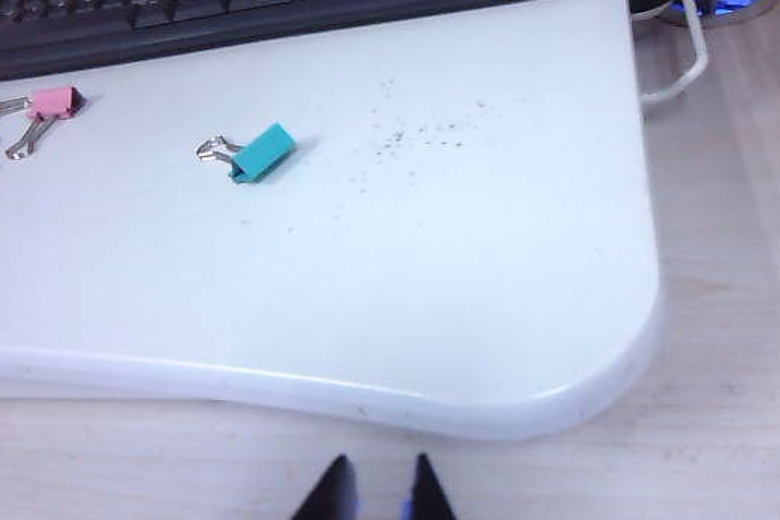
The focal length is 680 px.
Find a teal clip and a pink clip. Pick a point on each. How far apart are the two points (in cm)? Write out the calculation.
Teal clip: at (253, 159), depth ≈ 27.5 cm
Pink clip: at (60, 102), depth ≈ 35.8 cm
Gap in the image plane ≈ 12.9 cm
Depth gap = 35.8 - 27.5 = 8.3 cm
Distance = √(gap in the image plane² + depth gap²) = √(12.9² + 8.3²) = 15.3 cm
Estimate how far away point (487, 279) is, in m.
0.21
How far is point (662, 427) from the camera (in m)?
0.23
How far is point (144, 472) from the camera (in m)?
0.25
